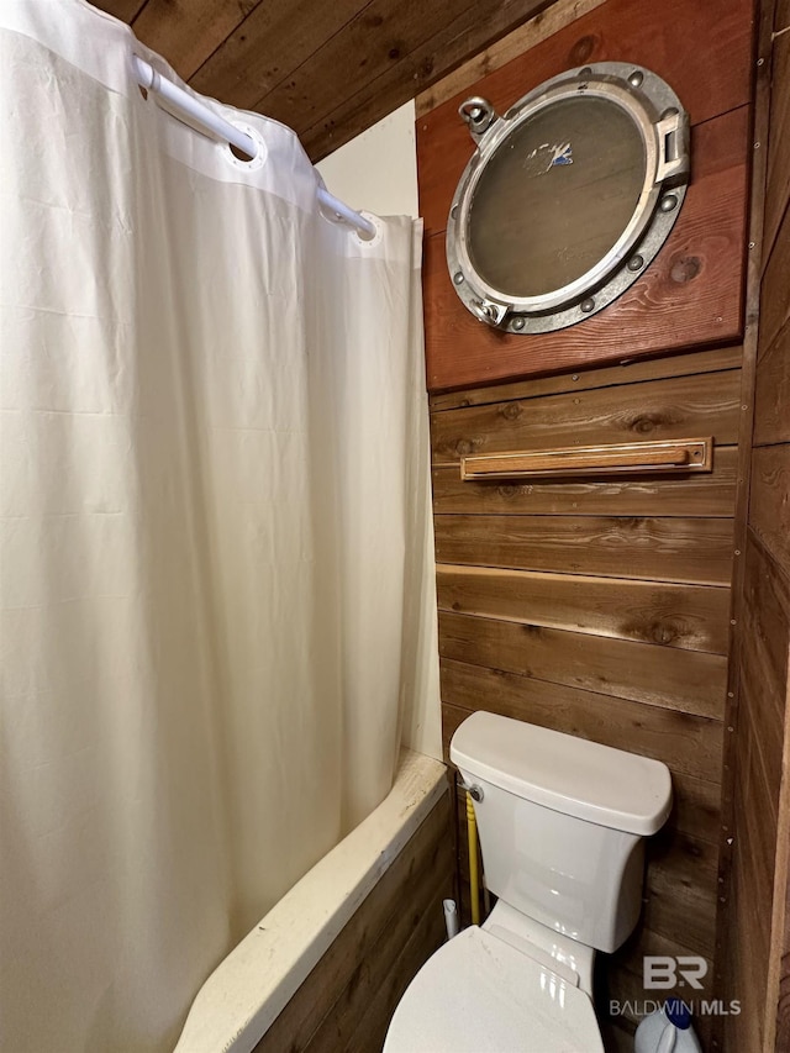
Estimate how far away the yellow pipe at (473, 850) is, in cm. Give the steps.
Edges: (470, 796), (476, 925)
Physical size ≈ 32.4 cm
Size in the image = √((476 − 470)² + (925 − 796)²) = 129 px
Focal length ≈ 430 px
Distance from the camera = focal length × physical size ÷ size in the image = 430 × 32.4 ÷ 129 = 108.0 cm
